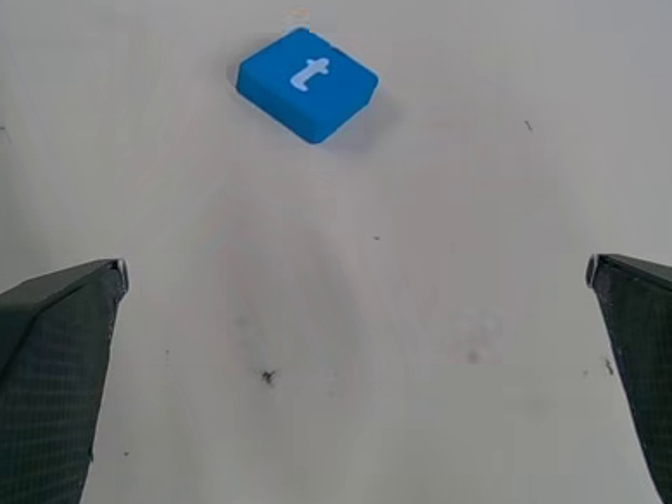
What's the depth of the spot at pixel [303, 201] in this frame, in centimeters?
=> It's about 19.0 cm away.
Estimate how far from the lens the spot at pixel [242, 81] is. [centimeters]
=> Maybe 20.4 cm.
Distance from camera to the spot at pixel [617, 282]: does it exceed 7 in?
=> no
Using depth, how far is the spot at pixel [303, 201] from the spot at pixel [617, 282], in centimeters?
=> I get 10.7 cm.
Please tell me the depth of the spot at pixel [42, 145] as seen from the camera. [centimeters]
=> About 17.8 cm.
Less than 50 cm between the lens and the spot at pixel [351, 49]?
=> yes
